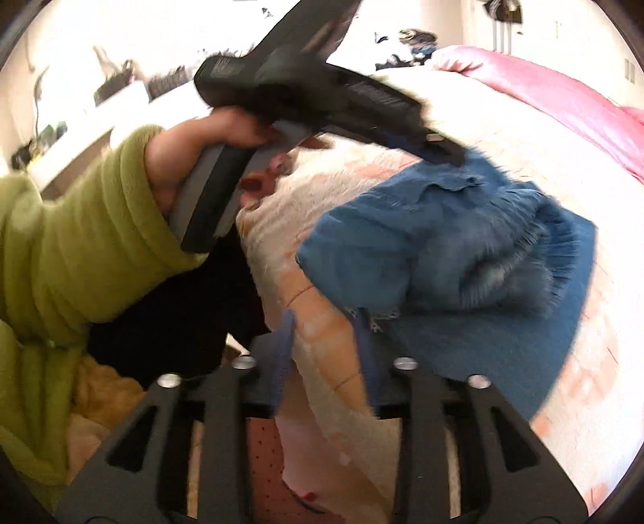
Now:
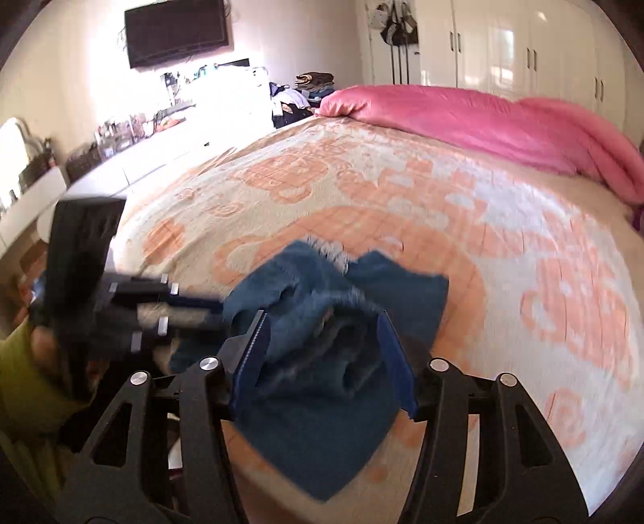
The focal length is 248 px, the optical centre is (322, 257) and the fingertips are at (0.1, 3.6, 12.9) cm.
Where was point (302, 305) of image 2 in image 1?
[504, 197]
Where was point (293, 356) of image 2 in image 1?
[504, 254]
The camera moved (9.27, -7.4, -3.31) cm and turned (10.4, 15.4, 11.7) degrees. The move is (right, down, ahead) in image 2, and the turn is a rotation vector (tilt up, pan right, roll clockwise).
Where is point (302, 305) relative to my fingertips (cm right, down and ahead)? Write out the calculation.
Same point in image 1: (504, 197)
Lens distortion: too large to triangulate
Depth by eye ≈ 19.9 cm
Right of the camera = (x − centre x) × depth / focal length = (302 − 322) × 19.9 / 248 = -1.6 cm
Down from the camera = (y − centre y) × depth / focal length = (305 − 257) × 19.9 / 248 = 3.9 cm
From the fingertips = (right, down, depth) − fingertips = (-1.6, 3.9, 19.9) − (0.1, 3.6, 12.9) = (-1.7, 0.3, 7.0) cm
Would the fingertips close on that exact spot? no
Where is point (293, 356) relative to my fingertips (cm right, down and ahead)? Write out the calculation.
Same point in image 1: (504, 254)
Lens distortion: too large to triangulate
Depth by eye ≈ 17.1 cm
Right of the camera ≈ -2.1 cm
Down from the camera ≈ 7.3 cm
From the fingertips = (right, down, depth) − fingertips = (-2.1, 7.3, 17.1) − (0.1, 3.6, 12.9) = (-2.2, 3.7, 4.2) cm
Would the fingertips close on that exact spot? no
